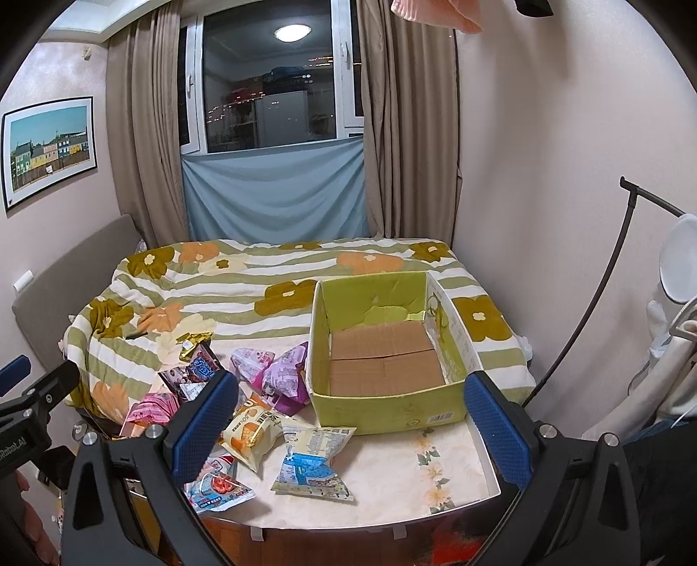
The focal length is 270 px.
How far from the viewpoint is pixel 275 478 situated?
33.1cm

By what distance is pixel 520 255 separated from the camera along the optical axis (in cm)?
93.1

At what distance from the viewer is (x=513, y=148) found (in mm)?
826

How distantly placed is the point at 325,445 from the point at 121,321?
110.8 cm

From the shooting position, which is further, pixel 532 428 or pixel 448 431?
pixel 448 431

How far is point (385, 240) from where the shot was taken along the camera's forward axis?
1.52 metres

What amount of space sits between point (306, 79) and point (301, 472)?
1829 millimetres

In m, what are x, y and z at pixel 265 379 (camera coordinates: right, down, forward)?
(-0.144, 0.138, 0.426)

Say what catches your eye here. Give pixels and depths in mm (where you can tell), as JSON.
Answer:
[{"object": "blue-white bag", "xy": [311, 463], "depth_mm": 294}, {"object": "black lamp stand", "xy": [581, 326]}, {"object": "box", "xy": [387, 407], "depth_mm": 336}]

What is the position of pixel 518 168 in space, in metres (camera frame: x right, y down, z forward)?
(0.686, -0.526, 0.834)

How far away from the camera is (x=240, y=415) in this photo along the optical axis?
376mm

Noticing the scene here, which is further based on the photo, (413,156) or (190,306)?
(413,156)

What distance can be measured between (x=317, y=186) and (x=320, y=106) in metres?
0.53

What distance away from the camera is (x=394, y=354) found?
54.0 cm

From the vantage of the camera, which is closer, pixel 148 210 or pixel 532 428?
pixel 532 428

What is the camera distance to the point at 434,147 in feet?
4.31

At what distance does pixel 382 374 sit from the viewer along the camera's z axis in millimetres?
502

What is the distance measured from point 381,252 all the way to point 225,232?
1092mm
